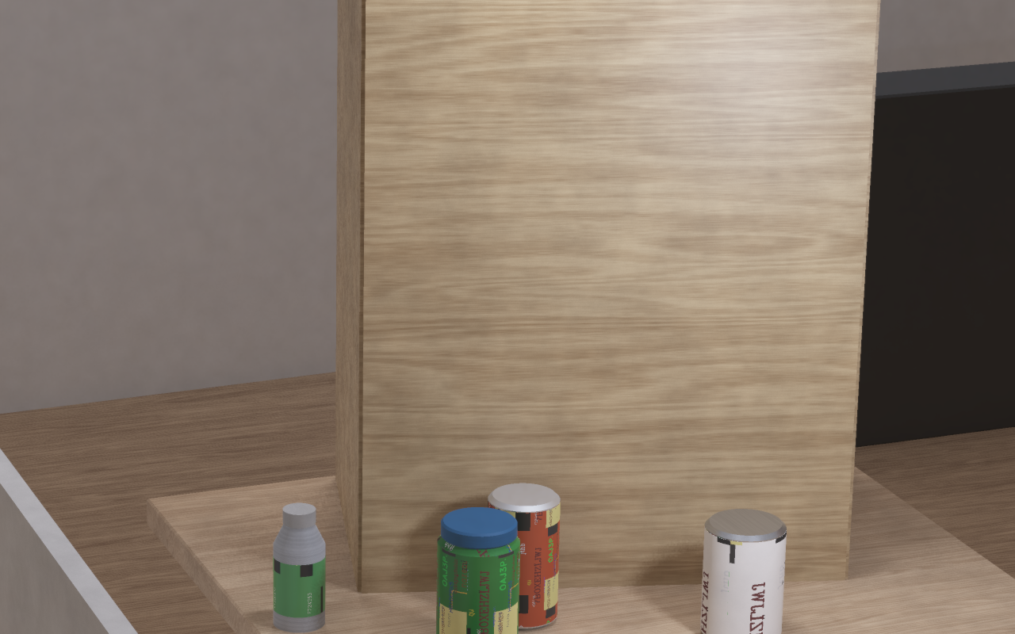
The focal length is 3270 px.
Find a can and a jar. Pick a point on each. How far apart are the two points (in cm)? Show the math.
Can: pixel (743, 573), depth ≈ 293.4 cm
Jar: pixel (477, 572), depth ≈ 287.4 cm
Offset across the image ≈ 23.8 cm
Depth offset = 293.4 − 287.4 = 6.0 cm
Straight-line distance = √(offset across the image² + depth offset²) = √(23.8² + 6.0²) = 24.5 cm
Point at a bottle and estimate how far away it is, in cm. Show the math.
Location: (299, 571)
Opposite edges: (273, 568), (324, 568)
Apparent size = 324 − 273 = 51 px
Real size ≈ 4.7 cm
Distance = focal length × real size / apparent size = 3270 × 4.7 / 51 = 301.4 cm
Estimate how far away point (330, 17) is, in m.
5.635
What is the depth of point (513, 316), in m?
2.998
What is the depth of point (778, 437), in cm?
306.6
